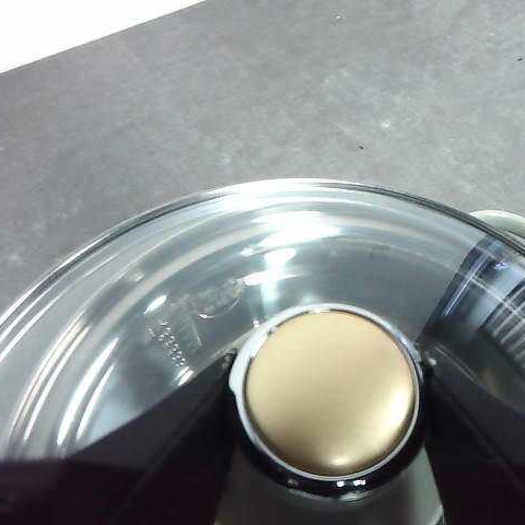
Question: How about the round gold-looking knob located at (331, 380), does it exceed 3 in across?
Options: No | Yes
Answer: No

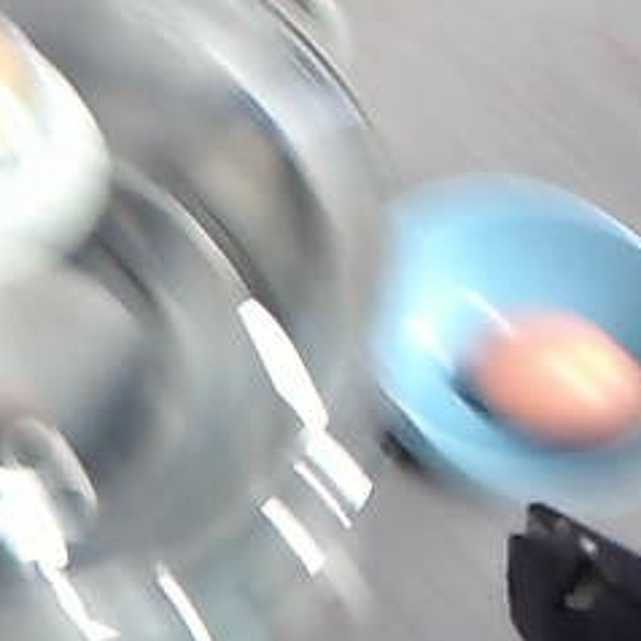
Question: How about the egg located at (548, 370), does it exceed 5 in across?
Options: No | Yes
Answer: No

